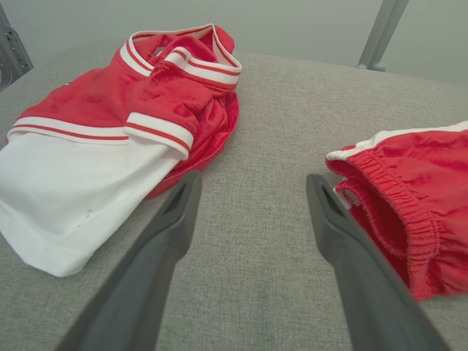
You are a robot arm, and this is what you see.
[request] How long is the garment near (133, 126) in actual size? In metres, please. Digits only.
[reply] 0.275
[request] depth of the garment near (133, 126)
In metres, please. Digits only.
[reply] 0.177
